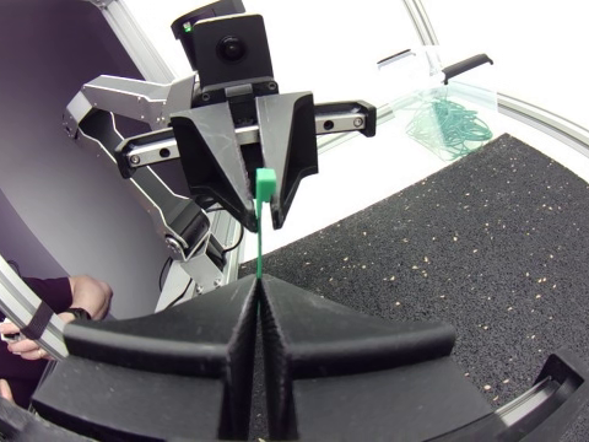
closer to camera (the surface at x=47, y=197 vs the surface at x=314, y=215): the surface at x=314, y=215
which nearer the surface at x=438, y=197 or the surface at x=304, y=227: the surface at x=438, y=197
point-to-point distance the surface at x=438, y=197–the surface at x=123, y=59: 303.5 centimeters
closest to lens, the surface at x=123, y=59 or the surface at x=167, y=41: the surface at x=167, y=41
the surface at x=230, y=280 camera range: 46.8 centimeters
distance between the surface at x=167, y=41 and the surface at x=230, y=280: 65.2 centimeters
